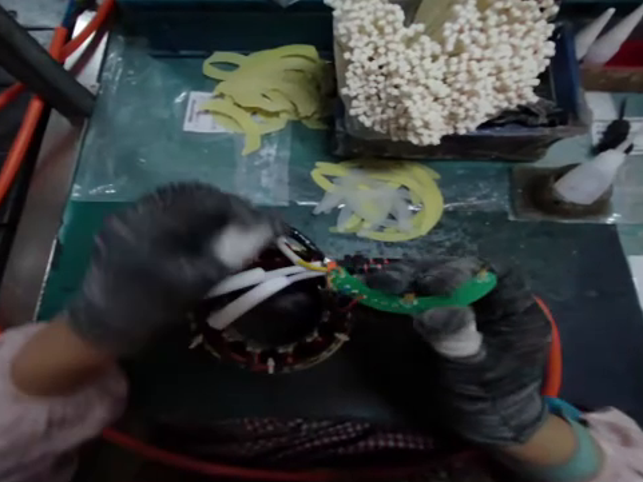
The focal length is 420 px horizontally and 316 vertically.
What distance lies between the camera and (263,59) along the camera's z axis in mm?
412

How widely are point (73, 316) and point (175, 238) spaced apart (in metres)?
0.081

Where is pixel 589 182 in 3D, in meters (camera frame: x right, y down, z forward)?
(0.218, -0.065, 0.368)

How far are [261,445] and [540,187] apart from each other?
400mm

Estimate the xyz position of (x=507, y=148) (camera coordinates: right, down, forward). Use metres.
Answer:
(0.163, -0.110, 0.386)

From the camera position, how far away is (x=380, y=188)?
38.9 centimetres

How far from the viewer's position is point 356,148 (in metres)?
0.385

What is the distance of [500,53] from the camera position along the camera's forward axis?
273 millimetres

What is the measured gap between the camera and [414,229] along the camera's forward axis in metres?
0.381

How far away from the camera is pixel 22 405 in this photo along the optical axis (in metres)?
0.209

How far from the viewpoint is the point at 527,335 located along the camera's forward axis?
221 millimetres

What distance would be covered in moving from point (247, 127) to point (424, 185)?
181 mm

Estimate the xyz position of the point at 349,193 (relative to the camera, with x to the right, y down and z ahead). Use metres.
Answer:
(0.023, -0.059, 0.385)

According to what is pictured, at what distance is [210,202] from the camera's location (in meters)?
0.202

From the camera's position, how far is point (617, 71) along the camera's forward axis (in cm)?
40.8
